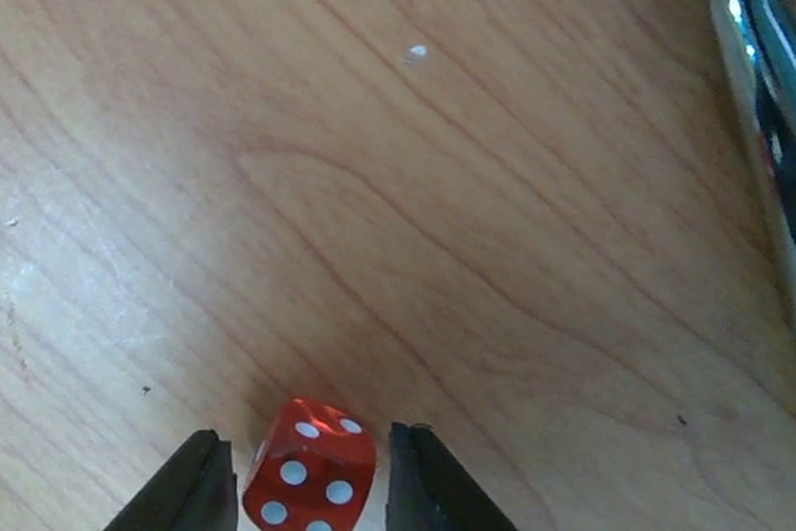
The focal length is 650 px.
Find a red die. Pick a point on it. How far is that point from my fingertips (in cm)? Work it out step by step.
Where the fingertips would meet: at (310, 461), depth ≈ 9.5 cm
Red die: at (308, 485), depth ≈ 8.9 cm
Ahead = object depth - fingertip depth = 8.9 - 9.5 = -0.6 cm
Right of the fingertips ≈ 0.0 cm
Down from the fingertips ≈ 0.1 cm
Distance = √(ahead² + right² + down²) = √((-0.6)² + 0.0² + 0.1²) = 0.6 cm
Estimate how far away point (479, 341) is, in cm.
10.0
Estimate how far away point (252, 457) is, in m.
0.106
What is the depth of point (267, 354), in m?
0.103
